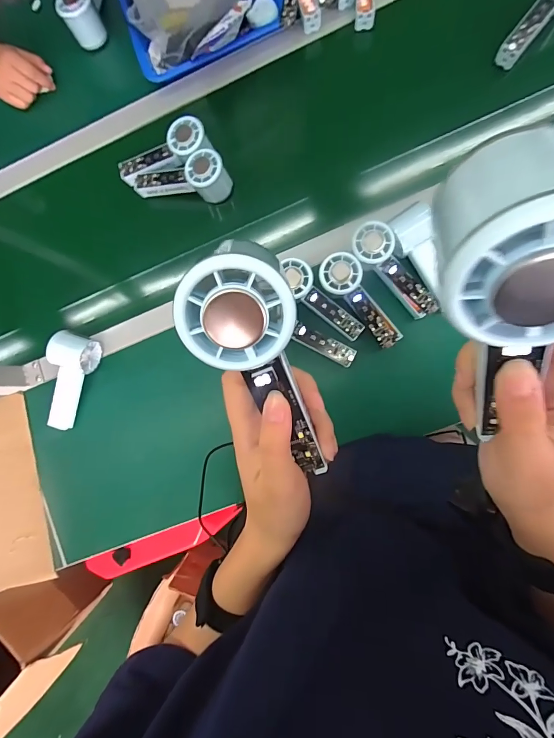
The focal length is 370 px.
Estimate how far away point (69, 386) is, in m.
0.550
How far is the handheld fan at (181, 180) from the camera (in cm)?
56.5
